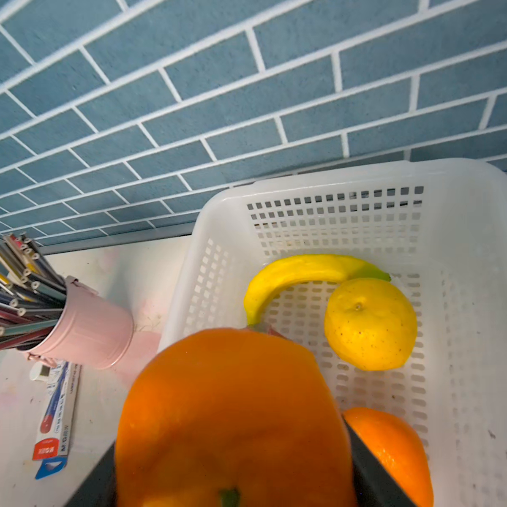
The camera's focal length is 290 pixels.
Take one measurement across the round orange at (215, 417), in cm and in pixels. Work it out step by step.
Real size: about 5.5 cm
Opposite edges: (121, 417), (341, 417)
Size in the image = 341 - 121 = 220 px
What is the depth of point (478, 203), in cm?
21.8
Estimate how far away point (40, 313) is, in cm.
30.1
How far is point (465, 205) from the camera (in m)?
0.231
